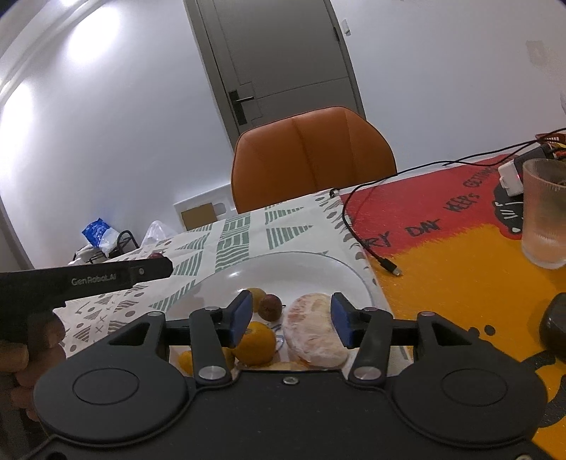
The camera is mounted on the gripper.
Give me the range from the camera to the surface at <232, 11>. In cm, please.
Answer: 120.9
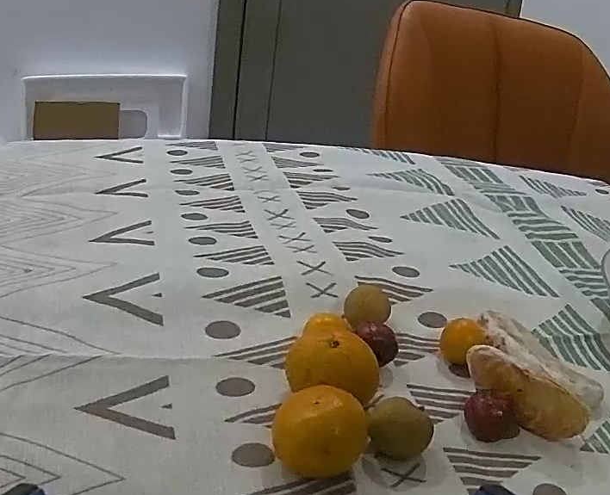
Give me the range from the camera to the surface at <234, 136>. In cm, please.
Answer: 184.5
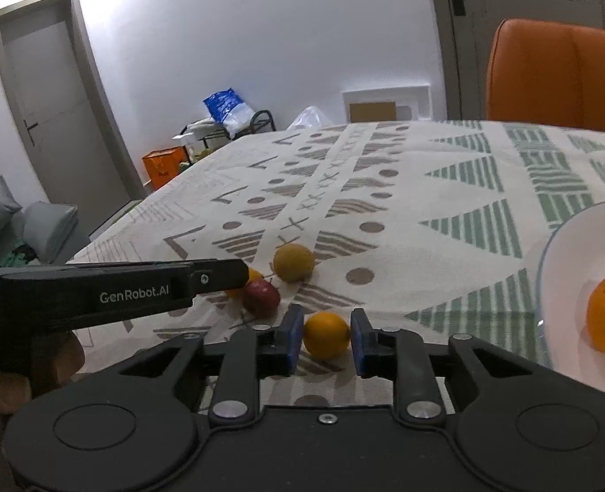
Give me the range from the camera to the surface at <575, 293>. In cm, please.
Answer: 12.5
